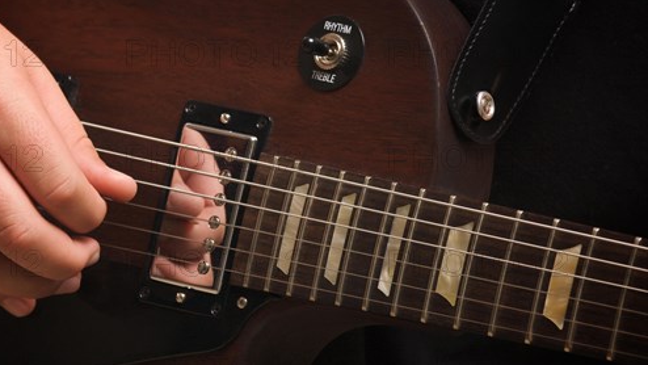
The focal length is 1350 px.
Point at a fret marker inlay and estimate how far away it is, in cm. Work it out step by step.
Location: (392, 248)
Opposite edges: (383, 293), (405, 204)
Size in pixels = √((405 - 383)² + (293 - 204)²) = 92 px
True size ≈ 4.0 cm
Distance = focal length · true size / size in pixels = 1350 · 4.0 / 92 = 58.7 cm
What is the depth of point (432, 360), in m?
0.668
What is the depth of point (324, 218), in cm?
60.0
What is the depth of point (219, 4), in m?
0.631
